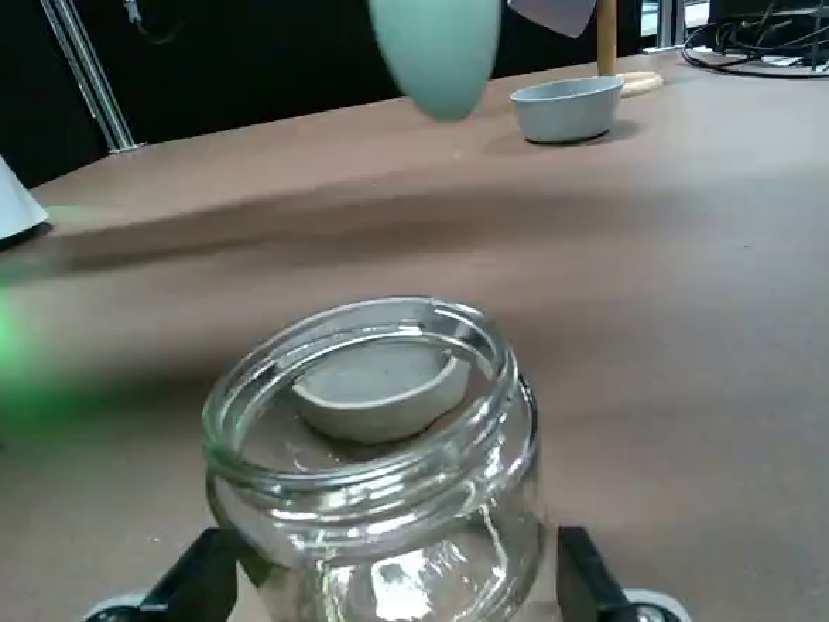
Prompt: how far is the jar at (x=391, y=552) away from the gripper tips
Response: The jar at (x=391, y=552) is 4 centimeters away.

